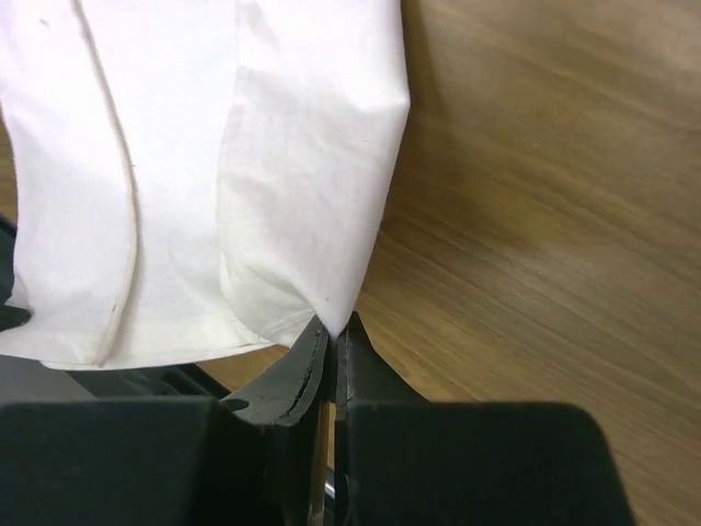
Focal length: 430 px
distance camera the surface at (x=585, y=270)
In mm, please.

181 millimeters

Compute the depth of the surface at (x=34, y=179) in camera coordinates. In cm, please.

30.9 centimeters

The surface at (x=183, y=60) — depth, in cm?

23.2 centimeters

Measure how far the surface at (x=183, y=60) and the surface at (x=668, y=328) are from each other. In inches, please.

10.4 inches

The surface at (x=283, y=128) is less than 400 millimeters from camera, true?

yes

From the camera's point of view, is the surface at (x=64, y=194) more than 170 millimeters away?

yes

